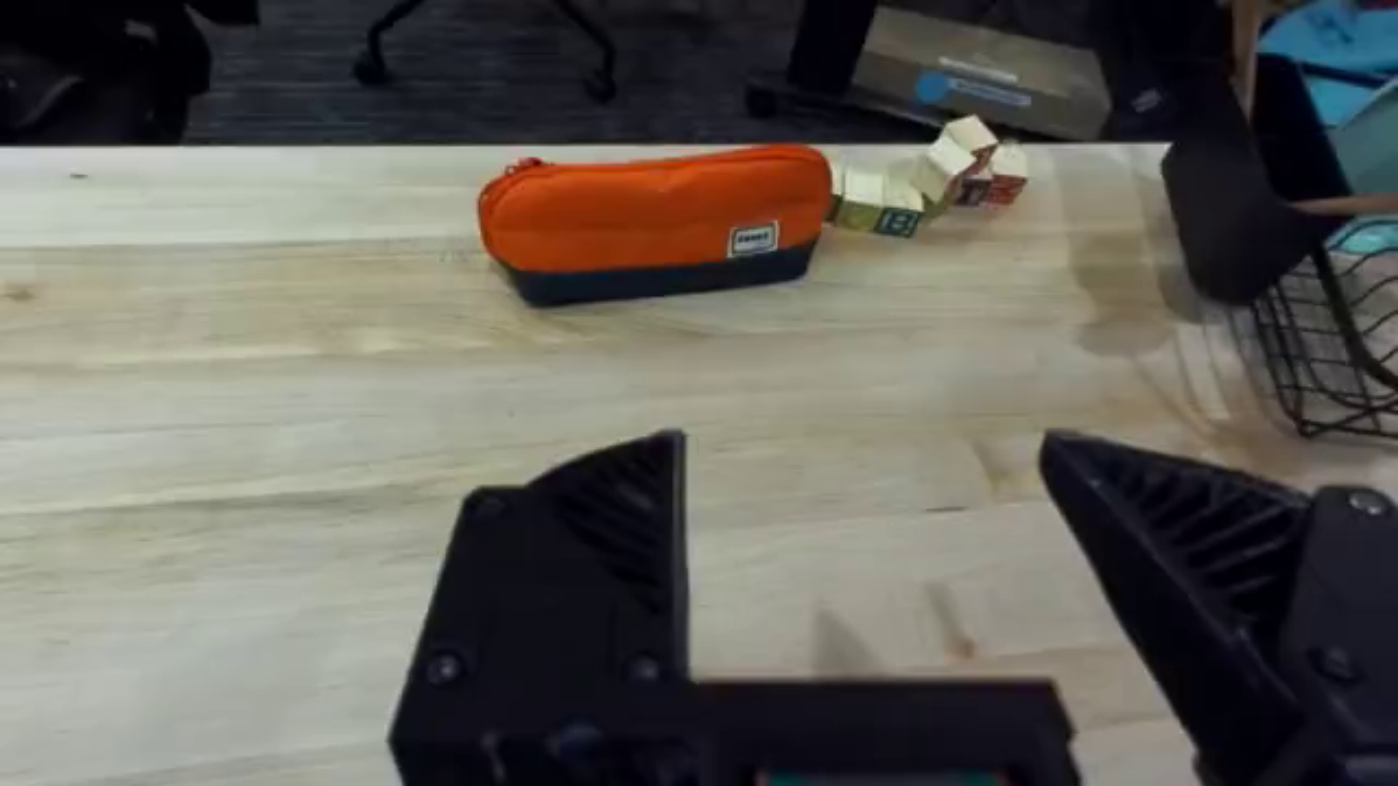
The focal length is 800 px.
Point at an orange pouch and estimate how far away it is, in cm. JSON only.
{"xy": [654, 215], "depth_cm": 49.4}
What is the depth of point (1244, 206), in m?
0.53
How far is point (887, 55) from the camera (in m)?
1.91
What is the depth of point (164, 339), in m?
0.49
